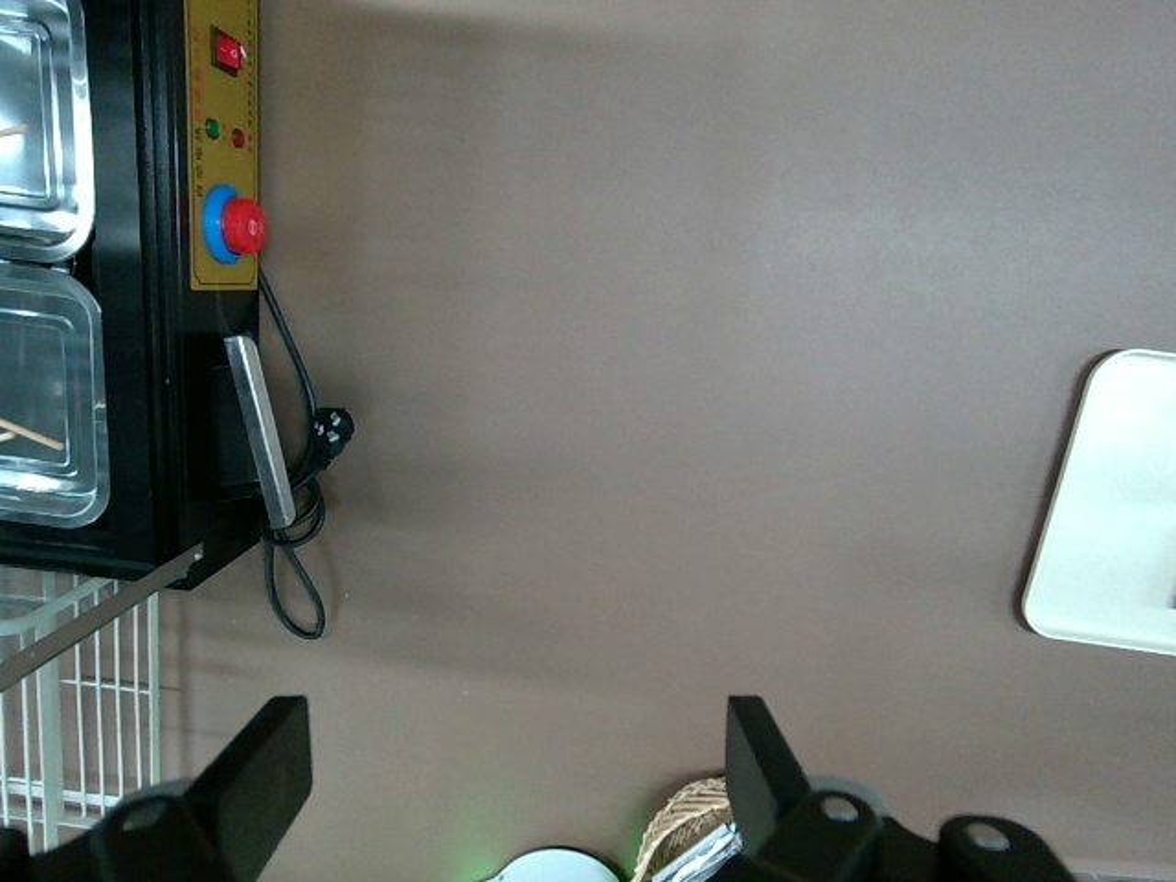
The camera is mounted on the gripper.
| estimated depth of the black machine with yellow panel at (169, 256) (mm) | 469 |
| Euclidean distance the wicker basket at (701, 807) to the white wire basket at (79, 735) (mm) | 616 |
